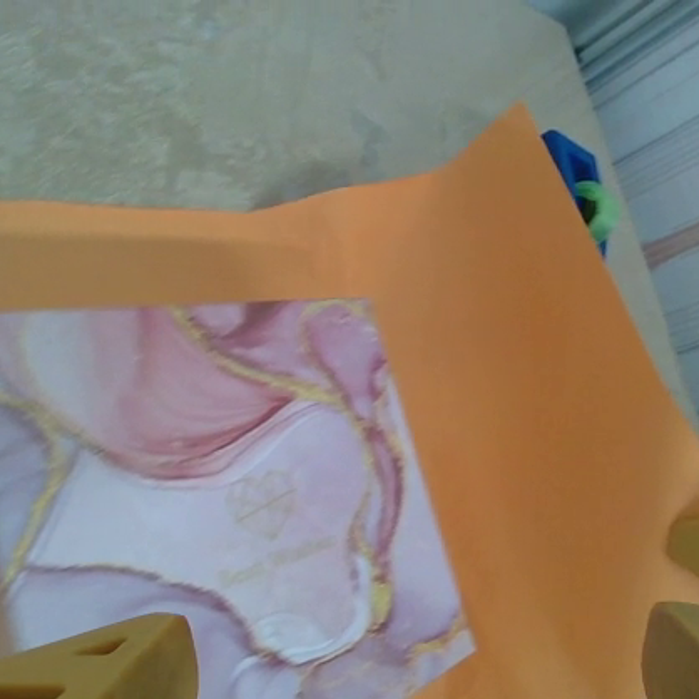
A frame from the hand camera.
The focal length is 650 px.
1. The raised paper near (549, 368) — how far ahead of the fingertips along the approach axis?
19.5 cm
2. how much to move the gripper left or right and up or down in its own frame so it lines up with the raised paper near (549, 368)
Right by 6.0 cm / down by 4.3 cm
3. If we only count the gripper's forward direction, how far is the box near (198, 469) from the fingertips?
9.8 cm
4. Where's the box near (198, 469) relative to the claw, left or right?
Left
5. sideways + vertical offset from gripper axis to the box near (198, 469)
Left by 6.5 cm / down by 3.4 cm
